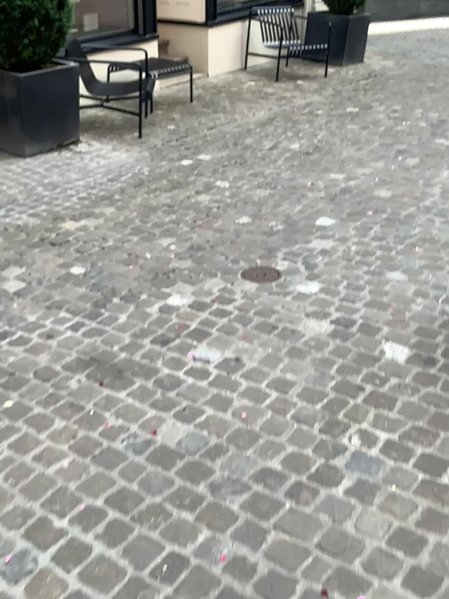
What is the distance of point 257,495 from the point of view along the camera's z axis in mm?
2078

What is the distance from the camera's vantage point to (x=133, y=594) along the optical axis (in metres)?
1.79

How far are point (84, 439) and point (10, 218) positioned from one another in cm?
220

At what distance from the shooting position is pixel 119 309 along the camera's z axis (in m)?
3.10

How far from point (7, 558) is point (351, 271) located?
2.00m

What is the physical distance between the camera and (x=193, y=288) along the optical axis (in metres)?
3.27

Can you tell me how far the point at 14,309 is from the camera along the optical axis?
312 cm

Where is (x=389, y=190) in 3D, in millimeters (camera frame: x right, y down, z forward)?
(966, -638, 4406)

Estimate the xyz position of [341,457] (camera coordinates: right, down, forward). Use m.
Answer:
(0.33, 0.45, 2.22)

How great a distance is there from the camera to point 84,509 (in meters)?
2.04

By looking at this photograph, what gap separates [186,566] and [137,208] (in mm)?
2735

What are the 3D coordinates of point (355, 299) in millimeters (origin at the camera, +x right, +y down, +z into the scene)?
(534, -4, 3127)

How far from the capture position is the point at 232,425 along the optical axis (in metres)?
2.37

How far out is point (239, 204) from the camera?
4278 mm

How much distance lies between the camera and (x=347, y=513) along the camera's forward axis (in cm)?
202
